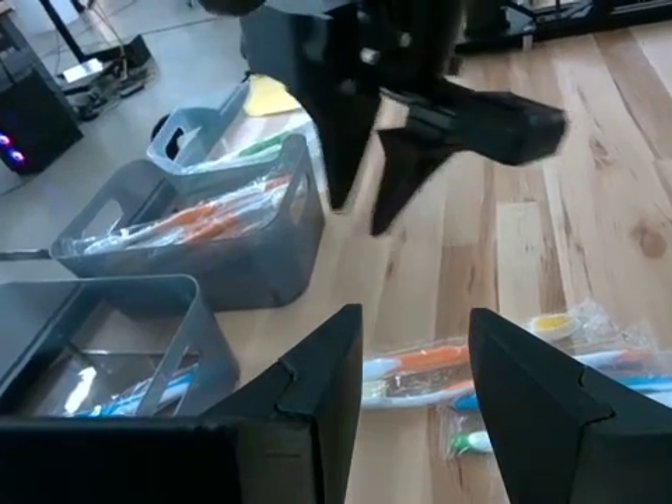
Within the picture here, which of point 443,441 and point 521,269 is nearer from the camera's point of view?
point 443,441

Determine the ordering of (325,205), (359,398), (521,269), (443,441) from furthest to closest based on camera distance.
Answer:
1. (325,205)
2. (521,269)
3. (443,441)
4. (359,398)

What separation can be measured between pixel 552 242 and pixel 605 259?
0.040 m

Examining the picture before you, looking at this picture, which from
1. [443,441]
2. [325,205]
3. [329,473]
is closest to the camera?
[329,473]

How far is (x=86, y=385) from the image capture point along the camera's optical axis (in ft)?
1.209

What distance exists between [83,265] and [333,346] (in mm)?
352

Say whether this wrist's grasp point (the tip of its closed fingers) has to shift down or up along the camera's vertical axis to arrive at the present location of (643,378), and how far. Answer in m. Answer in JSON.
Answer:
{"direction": "down", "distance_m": 0.052}

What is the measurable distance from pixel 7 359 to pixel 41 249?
2.414m

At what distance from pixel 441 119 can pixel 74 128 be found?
13.044 ft

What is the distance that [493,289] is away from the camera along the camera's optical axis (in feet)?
1.052

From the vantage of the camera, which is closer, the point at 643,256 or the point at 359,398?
the point at 359,398

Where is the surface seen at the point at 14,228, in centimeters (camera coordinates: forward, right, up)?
(271.4, -180.6, 12.9)

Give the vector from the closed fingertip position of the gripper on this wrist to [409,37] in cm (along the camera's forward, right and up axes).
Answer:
(9.4, 1.3, 11.7)

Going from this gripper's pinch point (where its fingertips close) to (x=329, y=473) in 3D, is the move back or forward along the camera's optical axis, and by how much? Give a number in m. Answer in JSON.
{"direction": "back", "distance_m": 0.040}

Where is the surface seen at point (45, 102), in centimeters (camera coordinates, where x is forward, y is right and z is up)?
(332.9, -200.9, 103.6)

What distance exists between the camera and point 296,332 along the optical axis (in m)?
0.347

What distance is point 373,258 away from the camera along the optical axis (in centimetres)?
38.2

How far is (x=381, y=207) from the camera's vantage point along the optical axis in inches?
9.99

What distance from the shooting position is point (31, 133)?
3245 mm

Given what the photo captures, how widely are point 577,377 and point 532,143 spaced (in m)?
0.132

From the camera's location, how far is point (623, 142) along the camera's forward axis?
1.312ft

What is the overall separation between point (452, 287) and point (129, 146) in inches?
130.97

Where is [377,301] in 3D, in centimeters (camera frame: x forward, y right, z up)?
(34.6, 3.2, -3.8)

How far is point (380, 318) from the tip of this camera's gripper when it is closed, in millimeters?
227

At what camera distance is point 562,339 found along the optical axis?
272mm

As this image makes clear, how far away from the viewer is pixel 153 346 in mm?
381

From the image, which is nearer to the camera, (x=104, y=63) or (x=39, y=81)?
(x=39, y=81)
